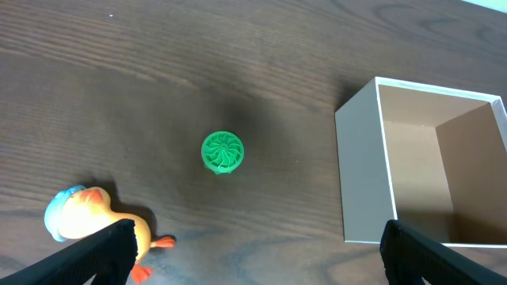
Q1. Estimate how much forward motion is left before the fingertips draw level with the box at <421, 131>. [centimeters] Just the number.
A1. 31.2

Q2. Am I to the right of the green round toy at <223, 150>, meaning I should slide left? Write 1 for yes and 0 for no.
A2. 1

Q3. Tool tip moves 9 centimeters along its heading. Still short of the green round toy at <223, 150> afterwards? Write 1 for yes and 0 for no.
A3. 1

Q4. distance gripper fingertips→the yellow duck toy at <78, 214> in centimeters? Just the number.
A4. 22.8

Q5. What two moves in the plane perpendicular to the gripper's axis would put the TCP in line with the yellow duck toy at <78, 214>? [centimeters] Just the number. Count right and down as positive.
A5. -16.9, 9.7

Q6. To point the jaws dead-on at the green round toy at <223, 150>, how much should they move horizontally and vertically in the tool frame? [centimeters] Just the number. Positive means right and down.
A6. -3.9, 7.1

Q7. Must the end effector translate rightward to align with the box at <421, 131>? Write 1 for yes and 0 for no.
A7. 1

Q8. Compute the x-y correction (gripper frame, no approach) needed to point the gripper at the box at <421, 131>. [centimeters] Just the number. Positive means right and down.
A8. 27.1, 9.5

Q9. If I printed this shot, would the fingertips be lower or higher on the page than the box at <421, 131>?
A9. lower

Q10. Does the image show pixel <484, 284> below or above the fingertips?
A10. below

